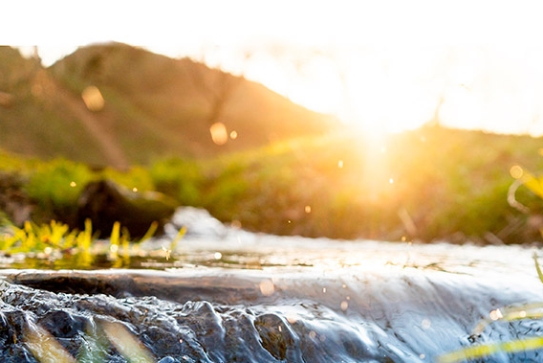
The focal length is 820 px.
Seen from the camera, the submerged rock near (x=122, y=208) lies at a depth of two hundred seventy-one centimetres.
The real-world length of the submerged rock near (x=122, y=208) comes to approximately thirty-two centimetres.
